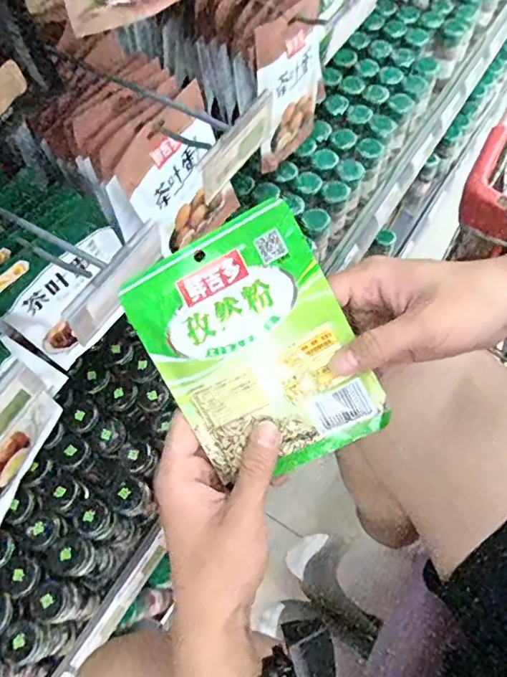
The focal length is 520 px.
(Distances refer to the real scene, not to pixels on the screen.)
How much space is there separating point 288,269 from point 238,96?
0.375 m

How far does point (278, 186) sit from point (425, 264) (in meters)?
0.461

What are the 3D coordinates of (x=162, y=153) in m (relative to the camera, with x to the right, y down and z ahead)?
(-0.090, -0.182, 0.514)

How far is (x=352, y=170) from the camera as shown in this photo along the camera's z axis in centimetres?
74.4

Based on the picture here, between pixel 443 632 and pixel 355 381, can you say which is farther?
pixel 443 632

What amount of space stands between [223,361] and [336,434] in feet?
0.283

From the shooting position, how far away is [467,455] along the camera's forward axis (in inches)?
18.94

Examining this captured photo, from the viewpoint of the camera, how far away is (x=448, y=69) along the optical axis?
0.919 m

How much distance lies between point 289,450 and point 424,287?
0.133 metres

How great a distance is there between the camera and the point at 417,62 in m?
0.828

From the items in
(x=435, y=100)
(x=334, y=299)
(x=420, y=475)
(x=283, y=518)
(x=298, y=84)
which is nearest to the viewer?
(x=334, y=299)

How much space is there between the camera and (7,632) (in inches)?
20.85

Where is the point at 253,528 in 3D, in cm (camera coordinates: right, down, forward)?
(0.0, 11.3, 31.3)

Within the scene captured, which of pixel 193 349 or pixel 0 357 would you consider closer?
pixel 193 349

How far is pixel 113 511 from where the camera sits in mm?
584

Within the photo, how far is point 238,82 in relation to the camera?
1.942 ft

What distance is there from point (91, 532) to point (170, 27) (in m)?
0.565

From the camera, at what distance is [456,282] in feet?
1.010

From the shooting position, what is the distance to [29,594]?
1.787ft

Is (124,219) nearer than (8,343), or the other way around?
(8,343)

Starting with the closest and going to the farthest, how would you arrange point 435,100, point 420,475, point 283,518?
point 420,475 → point 435,100 → point 283,518

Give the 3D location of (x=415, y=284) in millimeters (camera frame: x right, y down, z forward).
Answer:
(98, -33, 315)

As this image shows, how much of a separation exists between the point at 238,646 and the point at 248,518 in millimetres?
75
